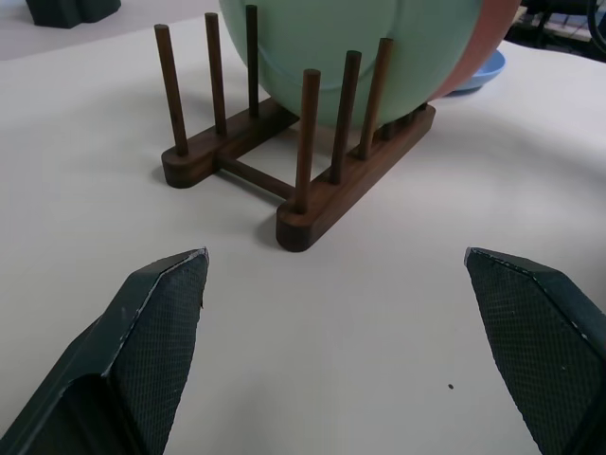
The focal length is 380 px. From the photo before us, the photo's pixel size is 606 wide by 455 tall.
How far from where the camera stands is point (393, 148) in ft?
0.903

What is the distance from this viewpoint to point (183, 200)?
237 mm

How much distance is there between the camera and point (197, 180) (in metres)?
0.251

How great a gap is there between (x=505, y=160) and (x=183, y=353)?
0.303 metres

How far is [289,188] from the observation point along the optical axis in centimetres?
23.4

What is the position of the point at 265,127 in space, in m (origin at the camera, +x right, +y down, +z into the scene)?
(-0.029, -0.080, 0.296)

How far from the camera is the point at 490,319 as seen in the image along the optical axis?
9.2cm

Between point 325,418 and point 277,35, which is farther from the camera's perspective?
point 277,35

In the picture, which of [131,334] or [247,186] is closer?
[131,334]

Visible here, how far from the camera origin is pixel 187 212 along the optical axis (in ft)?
0.747

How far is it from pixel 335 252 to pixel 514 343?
0.440ft

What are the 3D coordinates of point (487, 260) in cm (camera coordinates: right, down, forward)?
(4.5, 0.8, 9.2)

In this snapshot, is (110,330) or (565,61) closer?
(110,330)

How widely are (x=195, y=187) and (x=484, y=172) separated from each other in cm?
21.4

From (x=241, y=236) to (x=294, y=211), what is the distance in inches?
1.35

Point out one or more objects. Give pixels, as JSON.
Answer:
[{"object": "rack", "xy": [313, 189]}]

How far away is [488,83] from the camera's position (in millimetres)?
431

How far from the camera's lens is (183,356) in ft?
0.270
